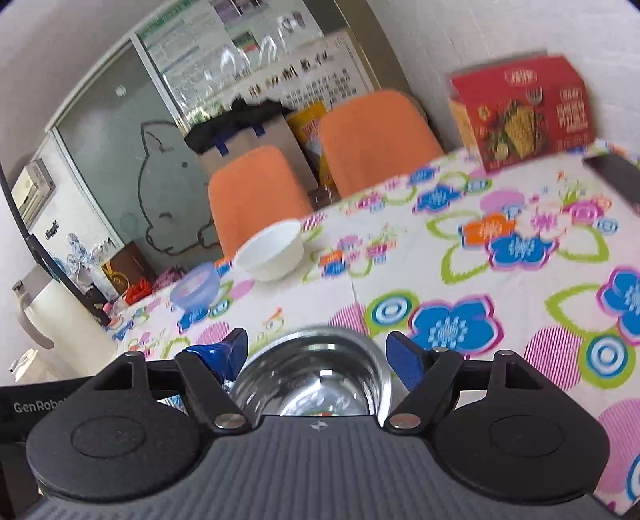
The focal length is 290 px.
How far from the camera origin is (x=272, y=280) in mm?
436

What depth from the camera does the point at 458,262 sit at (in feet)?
0.95

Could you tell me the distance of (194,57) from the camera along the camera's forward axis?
44.51 inches

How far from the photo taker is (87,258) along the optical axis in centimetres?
174.8

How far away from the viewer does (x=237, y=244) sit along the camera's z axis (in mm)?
1060

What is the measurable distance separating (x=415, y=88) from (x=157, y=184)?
1473 millimetres

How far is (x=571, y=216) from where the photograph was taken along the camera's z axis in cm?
24.4

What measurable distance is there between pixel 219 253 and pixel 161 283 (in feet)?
1.30

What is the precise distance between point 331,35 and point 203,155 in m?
0.82

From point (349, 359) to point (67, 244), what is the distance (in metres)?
2.47

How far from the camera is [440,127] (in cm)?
112.7

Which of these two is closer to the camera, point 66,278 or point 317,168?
point 66,278

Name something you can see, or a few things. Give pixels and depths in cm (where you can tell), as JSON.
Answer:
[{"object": "red cardboard cracker box", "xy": [524, 112], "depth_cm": 32.8}, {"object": "flowered tablecloth", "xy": [500, 288], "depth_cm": 23.3}, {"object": "translucent blue plastic bowl", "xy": [196, 288]}, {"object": "white round bowl", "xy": [272, 250]}, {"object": "shiny round steel bowl", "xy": [316, 380], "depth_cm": 24.4}]

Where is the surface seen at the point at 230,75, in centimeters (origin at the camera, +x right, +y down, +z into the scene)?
(-43.9, -90.4, 120.1)

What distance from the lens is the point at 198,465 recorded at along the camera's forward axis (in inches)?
1.62

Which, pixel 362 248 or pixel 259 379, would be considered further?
pixel 362 248

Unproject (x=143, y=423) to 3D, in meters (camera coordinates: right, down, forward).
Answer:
(-0.038, 0.034, 0.048)

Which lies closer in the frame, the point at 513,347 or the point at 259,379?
the point at 513,347
